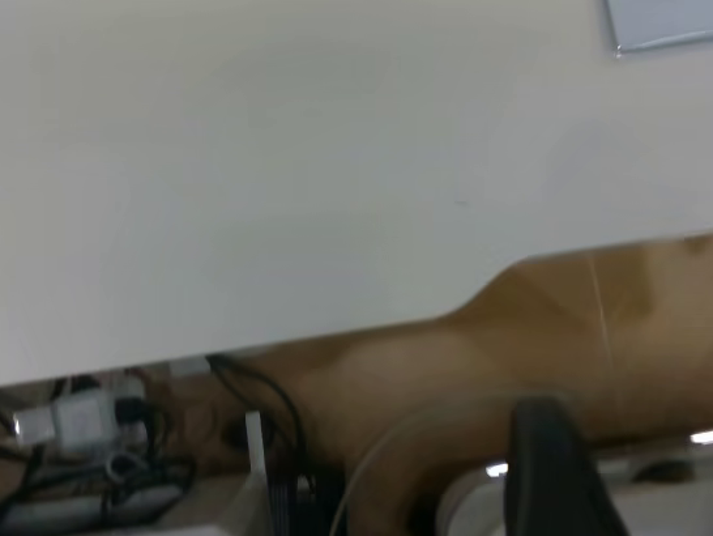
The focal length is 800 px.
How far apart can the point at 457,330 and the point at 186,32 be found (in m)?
1.07

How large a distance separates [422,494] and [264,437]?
29.7 centimetres

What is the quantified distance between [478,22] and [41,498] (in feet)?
3.81

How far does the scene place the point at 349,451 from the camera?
55.80 inches

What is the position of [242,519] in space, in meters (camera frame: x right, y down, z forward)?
(-0.152, 0.335, 1.069)

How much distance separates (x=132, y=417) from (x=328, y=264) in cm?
101.5

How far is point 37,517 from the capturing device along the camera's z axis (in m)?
1.30

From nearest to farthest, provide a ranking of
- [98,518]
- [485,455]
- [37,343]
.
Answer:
[485,455]
[37,343]
[98,518]

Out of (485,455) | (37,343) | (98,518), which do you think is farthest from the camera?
(98,518)

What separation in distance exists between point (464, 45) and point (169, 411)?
1.09m

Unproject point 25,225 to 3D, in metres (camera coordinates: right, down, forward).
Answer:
(-0.177, -0.023, 0.433)

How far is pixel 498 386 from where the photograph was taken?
1.44 metres

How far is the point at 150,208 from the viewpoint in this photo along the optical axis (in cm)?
43.6

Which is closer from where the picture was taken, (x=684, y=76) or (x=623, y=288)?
(x=684, y=76)

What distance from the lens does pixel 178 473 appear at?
4.577ft

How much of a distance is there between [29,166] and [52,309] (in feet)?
0.26

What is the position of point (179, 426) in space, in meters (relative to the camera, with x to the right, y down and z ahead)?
(-0.309, 0.278, 1.403)

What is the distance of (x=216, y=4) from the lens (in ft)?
1.47

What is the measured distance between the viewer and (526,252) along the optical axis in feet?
1.45

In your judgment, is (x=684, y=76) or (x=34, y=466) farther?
(x=34, y=466)

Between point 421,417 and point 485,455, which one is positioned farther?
point 421,417

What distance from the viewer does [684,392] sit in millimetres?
1456

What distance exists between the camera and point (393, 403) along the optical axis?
143.2cm
